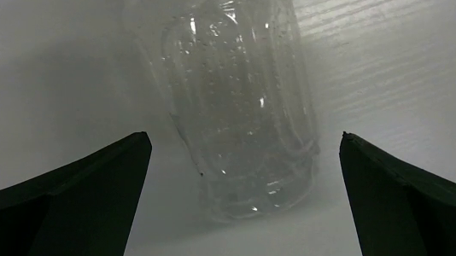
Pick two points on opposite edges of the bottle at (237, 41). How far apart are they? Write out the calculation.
Real size ≈ 7.5 cm
Endpoints: (148, 61), (298, 28)
Apparent size = √((298 − 148)² + (61 − 28)²) = 154 px
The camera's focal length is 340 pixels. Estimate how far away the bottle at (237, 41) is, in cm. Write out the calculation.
Distance from the camera = focal length × real size / apparent size = 340 × 7.5 / 154 = 16.6 cm
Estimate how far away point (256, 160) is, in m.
0.18
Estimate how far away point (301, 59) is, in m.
0.17
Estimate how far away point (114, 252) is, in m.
0.11
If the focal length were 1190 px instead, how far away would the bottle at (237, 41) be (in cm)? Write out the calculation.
Distance from the camera = focal length × real size / apparent size = 1190 × 7.5 / 154 = 58.0 cm
